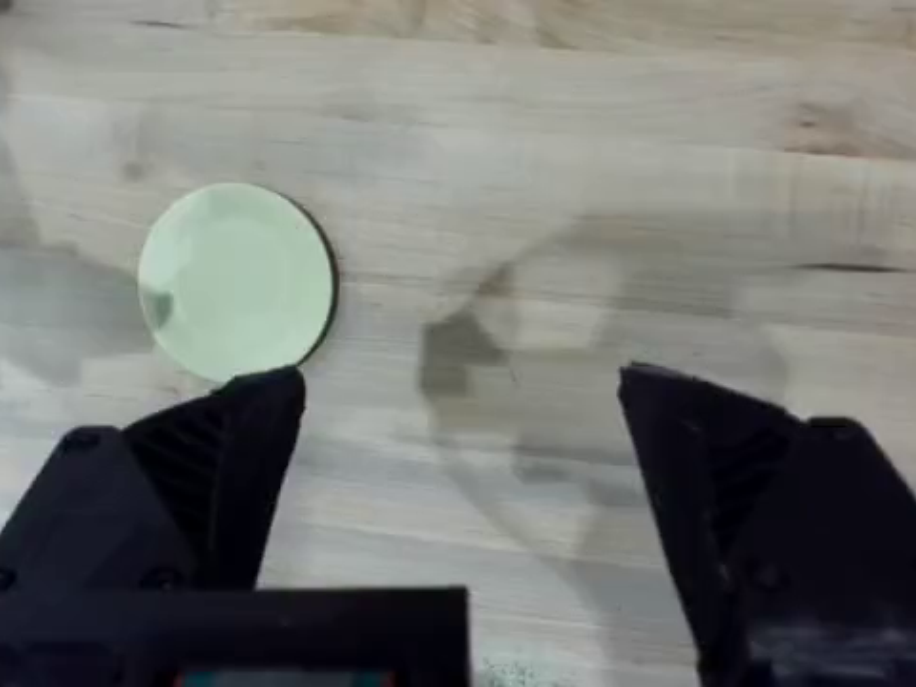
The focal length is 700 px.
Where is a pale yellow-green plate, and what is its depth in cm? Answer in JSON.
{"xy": [239, 277], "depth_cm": 40.5}
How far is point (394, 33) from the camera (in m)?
0.385
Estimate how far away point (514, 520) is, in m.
0.400
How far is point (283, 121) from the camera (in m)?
0.395
